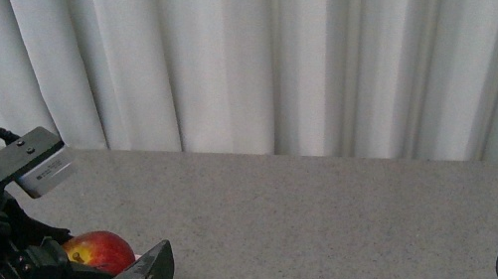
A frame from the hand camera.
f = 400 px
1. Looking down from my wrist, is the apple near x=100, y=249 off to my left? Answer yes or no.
Yes.
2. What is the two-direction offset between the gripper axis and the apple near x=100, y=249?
0.184 meters to the left; 0.178 meters down.
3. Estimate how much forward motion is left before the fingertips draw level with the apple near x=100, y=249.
~0.192 meters.
